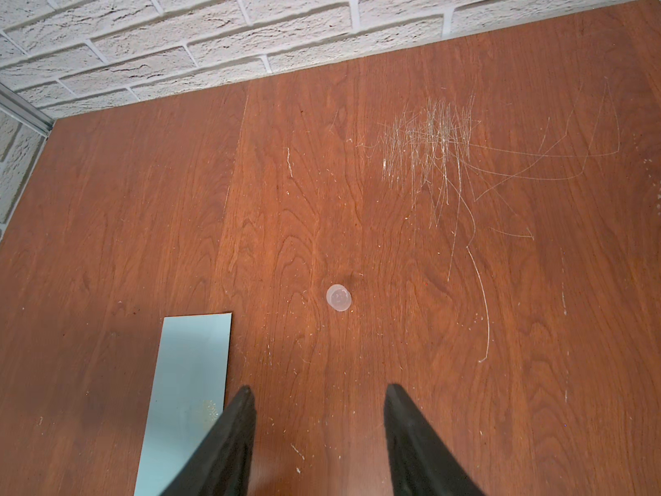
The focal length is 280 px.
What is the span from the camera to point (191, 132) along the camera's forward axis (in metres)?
0.500

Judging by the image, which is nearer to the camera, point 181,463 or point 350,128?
point 181,463

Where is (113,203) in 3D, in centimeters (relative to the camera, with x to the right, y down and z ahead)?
(-39.6, -7.5, 48.8)

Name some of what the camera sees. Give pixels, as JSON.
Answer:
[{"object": "small clear cap", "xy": [338, 296]}]

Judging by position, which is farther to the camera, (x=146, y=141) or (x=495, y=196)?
(x=146, y=141)

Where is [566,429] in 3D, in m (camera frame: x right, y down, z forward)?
(0.208, 0.150, 0.260)

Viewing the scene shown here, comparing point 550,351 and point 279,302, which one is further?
point 279,302

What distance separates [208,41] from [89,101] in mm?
358

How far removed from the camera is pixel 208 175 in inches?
17.97

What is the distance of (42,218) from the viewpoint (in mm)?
523

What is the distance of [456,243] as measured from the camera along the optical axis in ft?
1.086

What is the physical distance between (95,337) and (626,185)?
0.700 metres

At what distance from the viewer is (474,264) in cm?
32.0

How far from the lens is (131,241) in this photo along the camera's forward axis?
0.449m

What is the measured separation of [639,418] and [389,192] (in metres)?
0.299

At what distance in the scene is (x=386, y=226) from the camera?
1.173ft

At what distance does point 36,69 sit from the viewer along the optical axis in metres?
0.535

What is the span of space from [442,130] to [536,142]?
0.358ft
